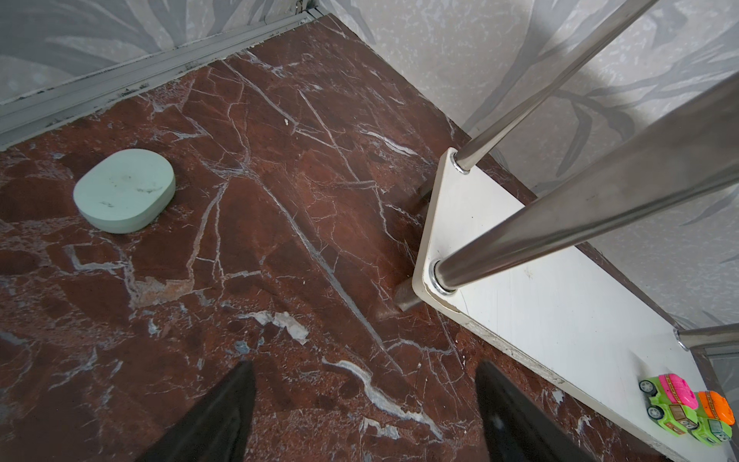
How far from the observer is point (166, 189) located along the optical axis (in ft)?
0.612

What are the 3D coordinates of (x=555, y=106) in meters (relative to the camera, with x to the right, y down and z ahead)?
(0.343, -0.211, 0.474)

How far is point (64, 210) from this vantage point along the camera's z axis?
0.174m

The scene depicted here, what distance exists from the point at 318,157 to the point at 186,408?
0.782ft

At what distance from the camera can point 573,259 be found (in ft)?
1.168

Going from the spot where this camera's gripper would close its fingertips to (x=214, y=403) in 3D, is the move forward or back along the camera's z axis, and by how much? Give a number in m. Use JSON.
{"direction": "back", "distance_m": 0.021}

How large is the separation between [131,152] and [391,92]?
1.236ft

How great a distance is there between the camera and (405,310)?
26.8cm

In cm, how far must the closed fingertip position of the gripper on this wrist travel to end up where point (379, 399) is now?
14.9

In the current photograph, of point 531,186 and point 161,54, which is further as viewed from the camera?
point 531,186

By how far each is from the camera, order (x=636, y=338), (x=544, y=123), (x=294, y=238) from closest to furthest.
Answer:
(x=294, y=238), (x=636, y=338), (x=544, y=123)

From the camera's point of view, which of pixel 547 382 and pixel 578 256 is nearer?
pixel 547 382

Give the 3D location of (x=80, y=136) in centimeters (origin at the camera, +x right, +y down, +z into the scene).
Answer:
(-21.9, -6.6, 19.8)

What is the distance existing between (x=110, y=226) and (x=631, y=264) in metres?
0.906

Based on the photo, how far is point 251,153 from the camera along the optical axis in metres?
0.263

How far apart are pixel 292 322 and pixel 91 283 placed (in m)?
0.130

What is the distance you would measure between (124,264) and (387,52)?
52.7 cm

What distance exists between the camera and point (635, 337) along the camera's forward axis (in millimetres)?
342

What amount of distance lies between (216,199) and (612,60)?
59.5cm

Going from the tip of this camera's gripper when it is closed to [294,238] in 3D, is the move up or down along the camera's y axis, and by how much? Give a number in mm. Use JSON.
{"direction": "up", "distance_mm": 43}

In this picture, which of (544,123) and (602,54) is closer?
(602,54)

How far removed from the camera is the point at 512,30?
43.1cm

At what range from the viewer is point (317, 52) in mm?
398

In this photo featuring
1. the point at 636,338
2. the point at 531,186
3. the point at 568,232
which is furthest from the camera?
the point at 531,186

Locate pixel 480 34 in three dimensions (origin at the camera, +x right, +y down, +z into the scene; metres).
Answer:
(0.195, -0.316, 0.448)

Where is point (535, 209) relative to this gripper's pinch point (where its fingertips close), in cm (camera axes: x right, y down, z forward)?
(9.8, -6.2, 5.7)

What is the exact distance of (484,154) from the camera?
29.7 cm
